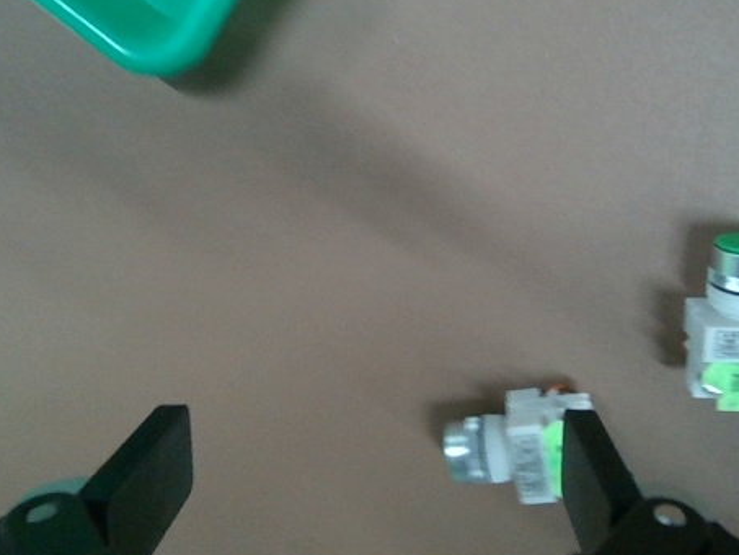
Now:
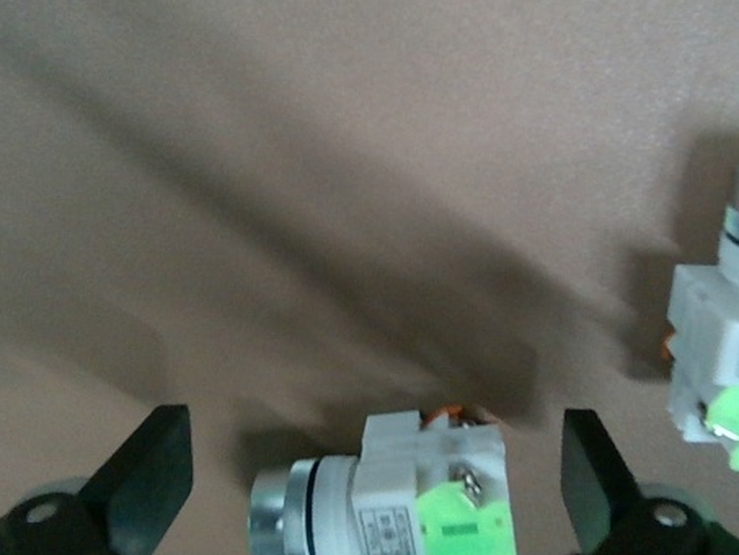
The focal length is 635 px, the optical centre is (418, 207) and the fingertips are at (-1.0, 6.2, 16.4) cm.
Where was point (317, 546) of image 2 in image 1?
[486, 461]
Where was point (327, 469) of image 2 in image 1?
[487, 419]
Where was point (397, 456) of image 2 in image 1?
[528, 410]
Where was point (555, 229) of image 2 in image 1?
[613, 280]
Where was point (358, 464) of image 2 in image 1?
[504, 416]
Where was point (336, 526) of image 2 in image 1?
[497, 449]
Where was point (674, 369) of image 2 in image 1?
[688, 358]
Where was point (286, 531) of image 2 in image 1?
[467, 455]
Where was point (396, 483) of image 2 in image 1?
[530, 422]
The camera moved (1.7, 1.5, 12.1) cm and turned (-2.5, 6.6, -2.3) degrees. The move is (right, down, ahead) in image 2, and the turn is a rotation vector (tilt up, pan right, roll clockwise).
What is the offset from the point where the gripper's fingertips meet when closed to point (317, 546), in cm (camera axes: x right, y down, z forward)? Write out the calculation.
Match in image 1: (486, 461)
Lens distortion: small
With the camera's turn undone = (486, 461) rotated by (2.5, -6.6, 2.3) degrees = (403, 429)
Shift in y = 429 − 546 = -117 px
Pixels from centre = 429 − 207 = 222 px
Depth = (focal length × move down − pixels from centre × move ahead) ÷ shift = (635 × 1.5 − 222 × 12.1) ÷ (-117) = (952.5 − 2686.2) ÷ (-117) = -1733.7 ÷ (-117) = 14.8 cm
Right of the camera = (x − centre x) × depth ÷ focal length = (317 − 418) × 14.8 ÷ 635 = -2.4 cm
Down from the camera = (y − centre y) × depth ÷ focal length = (546 − 207) × 14.8 ÷ 635 = 7.9 cm
From the fingertips = (right, down, depth) − fingertips = (-2.4, 7.9, 14.8) − (-1.0, 6.2, 16.4) = (-1.4, 1.7, -1.6) cm
Between the fingers? maybe
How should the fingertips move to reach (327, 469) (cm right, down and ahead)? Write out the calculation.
Match in image 1: (487, 419)
Lens distortion: small
With the camera's turn undone = (487, 419) rotated by (2.5, -6.6, 2.3) degrees = (405, 389)
Shift in y = 389 − 469 = -80 px
Pixels from centre = 389 − 207 = 182 px
Depth = (focal length × move down − pixels from centre × move ahead) ÷ shift = (635 × 1.5 − 182 × 12.1) ÷ (-80) = (952.5 − 2202.2) ÷ (-80) = -1249.7 ÷ (-80) = 15.6 cm
Right of the camera = (x − centre x) × depth ÷ focal length = (327 − 418) × 15.6 ÷ 635 = -2.2 cm
Down from the camera = (y − centre y) × depth ÷ focal length = (469 − 207) × 15.6 ÷ 635 = 6.4 cm
From the fingertips = (right, down, depth) − fingertips = (-2.2, 6.4, 15.6) − (-1.0, 6.2, 16.4) = (-1.2, 0.2, -0.8) cm
Between the fingers? yes
